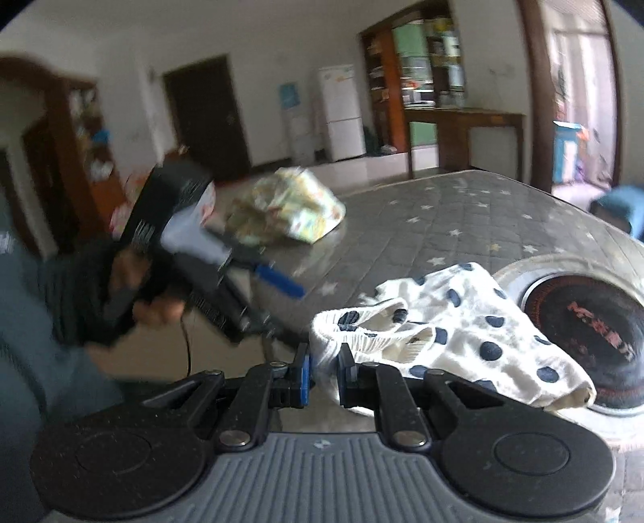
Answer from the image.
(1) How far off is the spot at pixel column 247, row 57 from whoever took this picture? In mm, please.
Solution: About 3336 mm.
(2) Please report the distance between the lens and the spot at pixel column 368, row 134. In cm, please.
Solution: Looks like 408.4 cm.
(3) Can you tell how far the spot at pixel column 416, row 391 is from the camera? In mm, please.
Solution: About 82 mm.
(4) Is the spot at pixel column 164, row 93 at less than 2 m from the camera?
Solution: Nope
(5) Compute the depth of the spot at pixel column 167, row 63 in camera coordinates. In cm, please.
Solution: Looks like 302.7 cm.
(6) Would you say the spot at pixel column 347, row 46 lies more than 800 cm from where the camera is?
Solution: Nope
